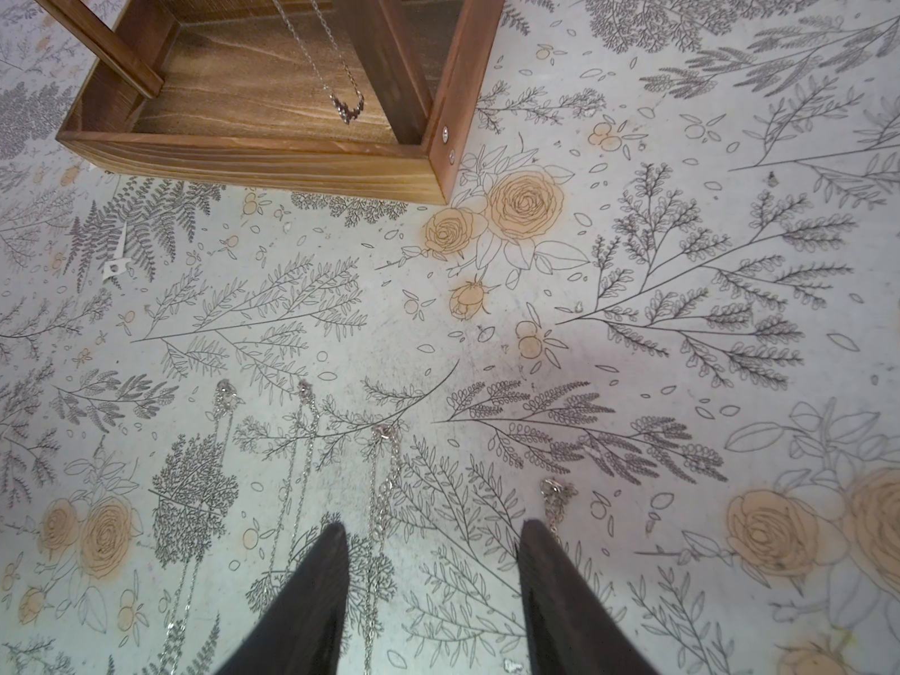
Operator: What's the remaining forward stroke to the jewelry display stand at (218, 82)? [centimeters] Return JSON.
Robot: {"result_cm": 26.9}
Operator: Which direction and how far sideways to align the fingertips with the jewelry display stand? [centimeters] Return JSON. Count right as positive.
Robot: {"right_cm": -16.4}
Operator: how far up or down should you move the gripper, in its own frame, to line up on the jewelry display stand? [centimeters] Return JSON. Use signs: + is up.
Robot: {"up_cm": 11.9}
